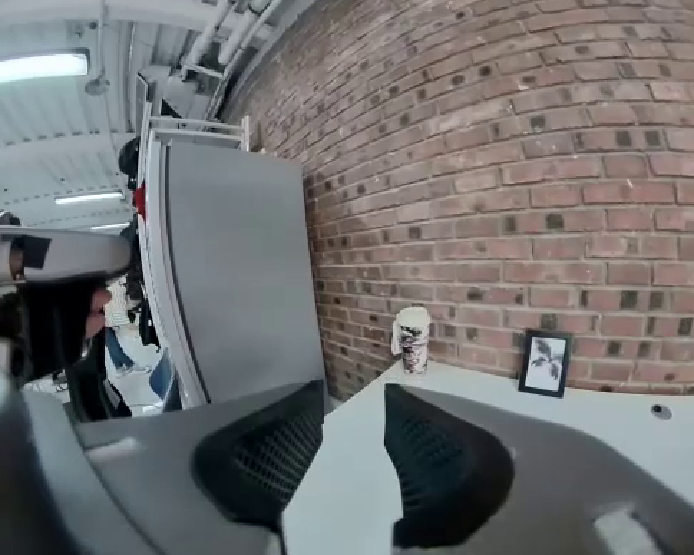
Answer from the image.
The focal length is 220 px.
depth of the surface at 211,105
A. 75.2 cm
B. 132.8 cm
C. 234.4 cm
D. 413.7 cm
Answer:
B
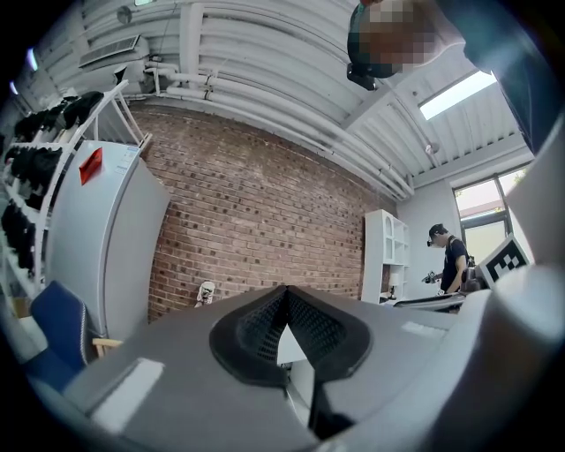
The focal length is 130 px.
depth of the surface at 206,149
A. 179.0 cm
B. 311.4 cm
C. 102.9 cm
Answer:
C
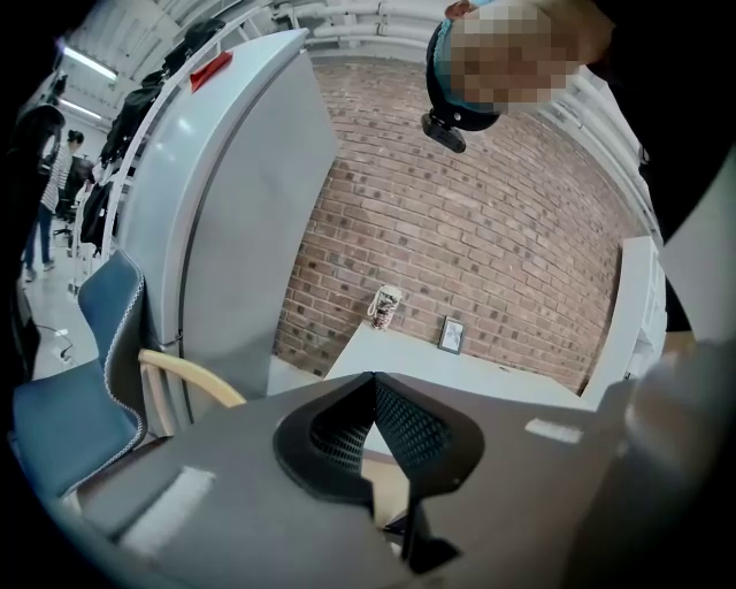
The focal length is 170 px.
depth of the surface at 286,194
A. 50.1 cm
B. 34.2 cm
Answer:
A
